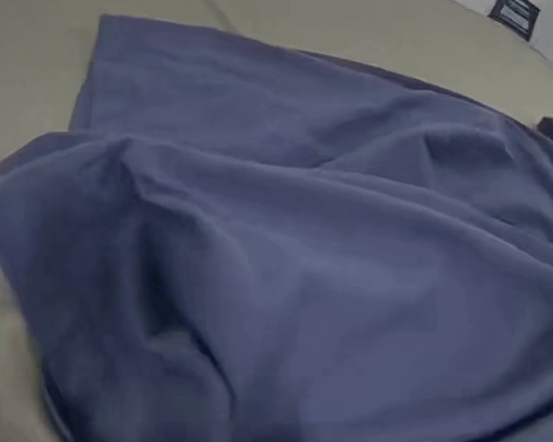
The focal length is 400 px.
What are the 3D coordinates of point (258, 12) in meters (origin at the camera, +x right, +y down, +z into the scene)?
(-0.004, -0.179, 0.321)

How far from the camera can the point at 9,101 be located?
0.557 feet

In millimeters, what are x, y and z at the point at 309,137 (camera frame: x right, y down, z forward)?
(23, -53, 258)

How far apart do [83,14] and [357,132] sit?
211 mm

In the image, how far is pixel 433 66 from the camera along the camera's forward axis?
38.9 cm

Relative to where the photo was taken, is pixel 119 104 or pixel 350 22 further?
pixel 350 22

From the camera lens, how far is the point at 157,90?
23.7 cm

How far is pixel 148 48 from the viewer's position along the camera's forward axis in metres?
0.232

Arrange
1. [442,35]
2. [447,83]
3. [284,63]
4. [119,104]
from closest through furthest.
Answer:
[119,104]
[284,63]
[447,83]
[442,35]

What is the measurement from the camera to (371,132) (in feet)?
0.942

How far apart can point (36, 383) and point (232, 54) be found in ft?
0.773

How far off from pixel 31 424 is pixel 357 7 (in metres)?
0.501

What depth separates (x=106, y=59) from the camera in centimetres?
21.1

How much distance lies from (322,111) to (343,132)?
0.021 metres

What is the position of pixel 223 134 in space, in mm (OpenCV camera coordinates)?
(-29, -51, 232)

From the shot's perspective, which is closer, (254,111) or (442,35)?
(254,111)

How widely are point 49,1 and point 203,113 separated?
0.547 feet

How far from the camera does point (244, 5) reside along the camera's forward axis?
325 millimetres

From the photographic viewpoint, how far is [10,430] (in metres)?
0.089

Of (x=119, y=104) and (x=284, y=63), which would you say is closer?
(x=119, y=104)

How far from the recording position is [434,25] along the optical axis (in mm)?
543

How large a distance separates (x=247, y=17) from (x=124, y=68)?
0.427ft

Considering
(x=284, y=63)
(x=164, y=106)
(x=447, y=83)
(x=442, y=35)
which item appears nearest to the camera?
(x=164, y=106)
